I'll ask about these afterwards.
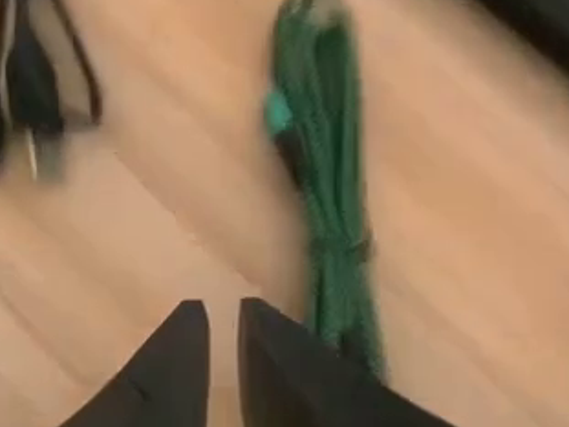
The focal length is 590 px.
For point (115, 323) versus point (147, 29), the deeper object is point (147, 29).
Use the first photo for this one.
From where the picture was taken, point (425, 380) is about 18.6 centimetres away.
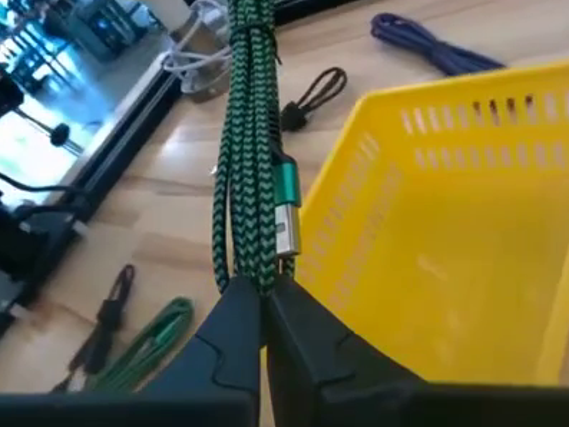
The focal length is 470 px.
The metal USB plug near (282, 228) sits 10.5 centimetres from the camera.
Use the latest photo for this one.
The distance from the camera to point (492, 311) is 20.7 centimetres.
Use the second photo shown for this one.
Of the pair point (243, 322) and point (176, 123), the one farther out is point (176, 123).
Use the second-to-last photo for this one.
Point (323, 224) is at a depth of 18.2 centimetres.
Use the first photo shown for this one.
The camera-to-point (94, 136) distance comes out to 18.0 centimetres.
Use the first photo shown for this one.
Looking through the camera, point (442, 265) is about 19.8 centimetres away.
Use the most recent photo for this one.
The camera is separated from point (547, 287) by 20.2 centimetres.
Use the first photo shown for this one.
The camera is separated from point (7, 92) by 16.7 centimetres.
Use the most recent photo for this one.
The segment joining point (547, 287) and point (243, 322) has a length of 16.7 centimetres.
